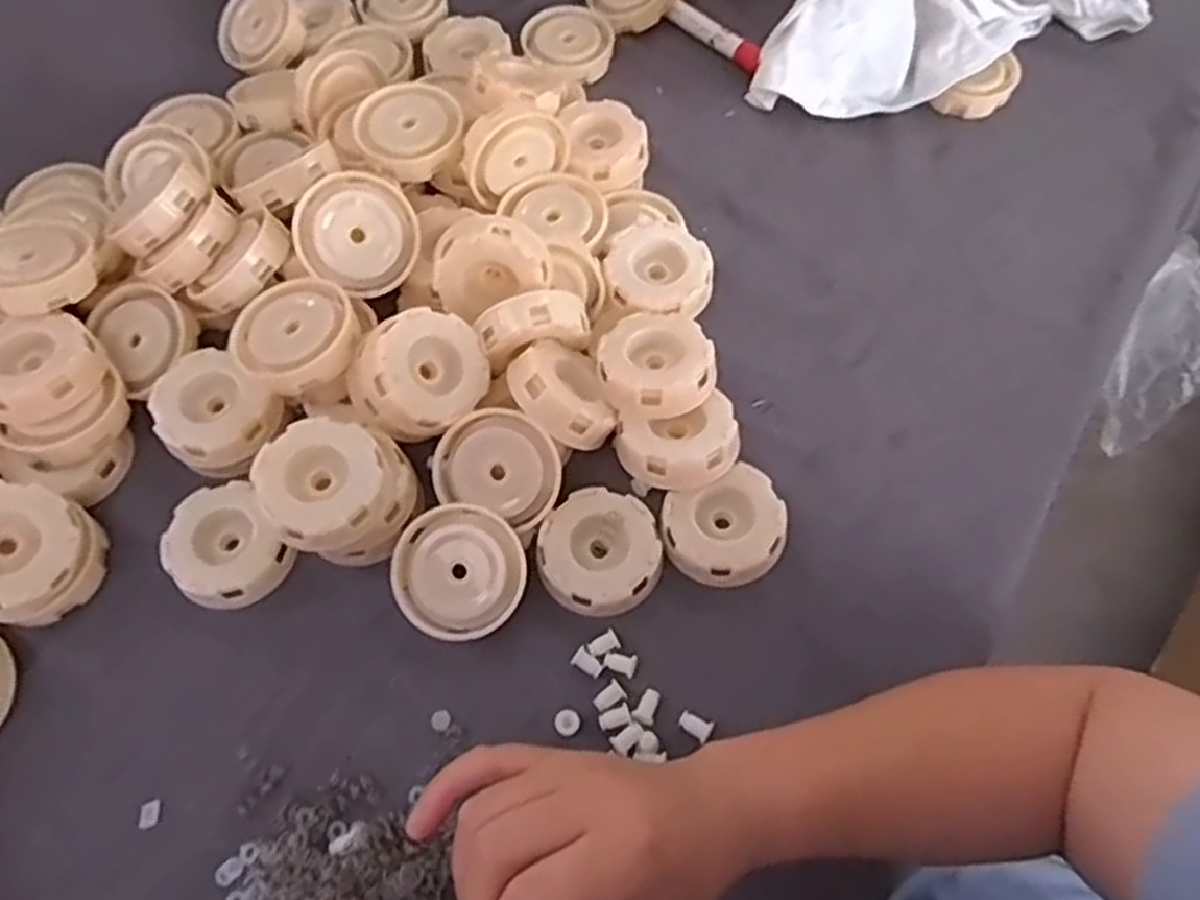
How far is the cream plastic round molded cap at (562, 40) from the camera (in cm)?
62.4
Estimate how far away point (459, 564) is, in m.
0.423
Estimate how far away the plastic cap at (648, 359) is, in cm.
47.3
